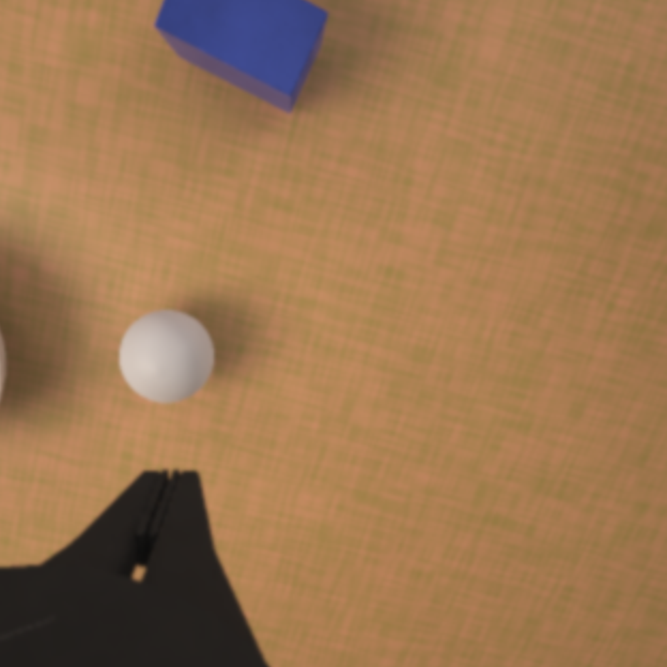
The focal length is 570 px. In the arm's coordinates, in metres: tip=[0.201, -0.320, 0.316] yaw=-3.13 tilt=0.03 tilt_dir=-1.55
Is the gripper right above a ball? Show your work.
Ball: pixel (165, 355)
Where the gripper would land: (238, 311)
Gap right in the picture ≈ -0.036 m
Gap up in the picture ≈ -0.014 m
Picture right, in the arm's axes = (cos(yaw), sin(yaw)) = (cos(-3.13), sin(-3.13)) = (-1.000, -0.012)
Picture up, in the arm's axes = (-sin(yaw), cos(yaw)) = (0.012, -1.000)
Move = gap right × picture right + gap up × picture up = -0.036 × (-1.000, -0.012) + (-0.014) × (0.012, -1.000) = (0.036, 0.014) m
New position = tip + move = (0.201, -0.320) + (0.036, 0.014) = (0.237, -0.306) m
Length of the move = √(0.036² + 0.014²) = 0.039 m
Lined up (within 0.02 m)? 0.039 ≥ 0.02, so no
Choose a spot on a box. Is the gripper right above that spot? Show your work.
Box: pixel (240, 26)
Where the gripper would land: (238, 311)
Gap right in the picture ≈ 0.009 m
Gap up in the picture ≈ 0.150 m
Picture right, in the arm's axes = (cos(yaw), sin(yaw)) = (cos(-3.13), sin(-3.13)) = (-1.000, -0.012)
Picture up, in the arm's axes = (-sin(yaw), cos(yaw)) = (0.012, -1.000)
Move = gap right × picture right + gap up × picture up = 0.009 × (-1.000, -0.012) + 0.150 × (0.012, -1.000) = (-0.007, -0.150) m
New position = tip + move = (0.201, -0.320) + (-0.007, -0.150) = (0.194, -0.470) m
Length of the move = √((-0.007)² + (-0.150)²) = 0.150 m
Lined up (within 0.02 m)? 0.150 ≥ 0.02, so no
